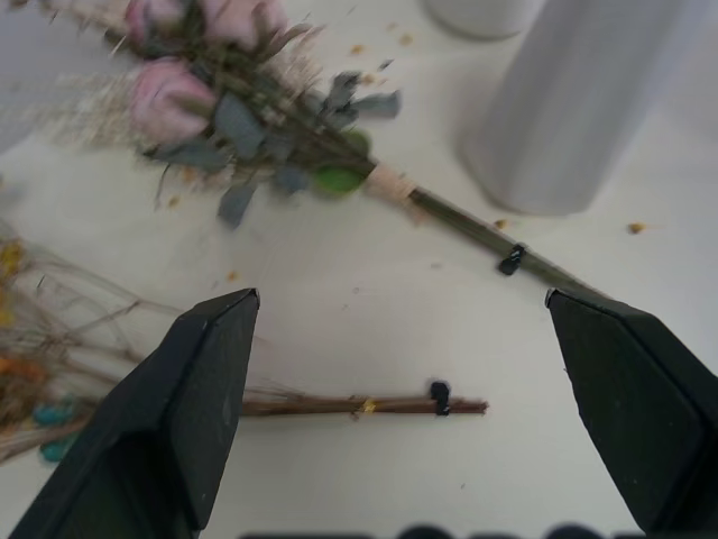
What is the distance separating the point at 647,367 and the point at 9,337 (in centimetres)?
26.0

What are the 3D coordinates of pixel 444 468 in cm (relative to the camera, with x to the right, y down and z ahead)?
(3.7, 8.4, 18.8)

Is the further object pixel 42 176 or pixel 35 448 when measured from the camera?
pixel 42 176

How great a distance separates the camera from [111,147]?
0.260 meters

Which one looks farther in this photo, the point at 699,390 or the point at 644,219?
the point at 644,219

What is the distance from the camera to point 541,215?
9.50 inches

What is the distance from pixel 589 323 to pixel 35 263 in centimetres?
26.0

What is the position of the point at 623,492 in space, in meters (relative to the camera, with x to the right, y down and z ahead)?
(0.045, 0.038, 0.075)

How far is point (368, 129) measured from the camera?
26.9cm

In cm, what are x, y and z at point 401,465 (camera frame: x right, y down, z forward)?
(1.8, 8.3, 18.9)

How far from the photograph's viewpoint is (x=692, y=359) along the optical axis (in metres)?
0.067

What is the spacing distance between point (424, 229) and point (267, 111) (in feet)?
0.338

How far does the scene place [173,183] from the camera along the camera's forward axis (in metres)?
0.251

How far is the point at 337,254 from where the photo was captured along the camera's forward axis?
235mm

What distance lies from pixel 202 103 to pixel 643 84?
0.189 meters

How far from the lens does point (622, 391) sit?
0.075m

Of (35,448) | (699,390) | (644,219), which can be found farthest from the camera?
(644,219)

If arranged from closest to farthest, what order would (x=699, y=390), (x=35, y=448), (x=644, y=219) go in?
(x=699, y=390) → (x=35, y=448) → (x=644, y=219)

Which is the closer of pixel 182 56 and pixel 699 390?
pixel 699 390

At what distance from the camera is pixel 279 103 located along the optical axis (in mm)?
230

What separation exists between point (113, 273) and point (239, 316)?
0.569ft

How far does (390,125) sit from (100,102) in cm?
18.1

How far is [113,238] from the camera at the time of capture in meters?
0.237
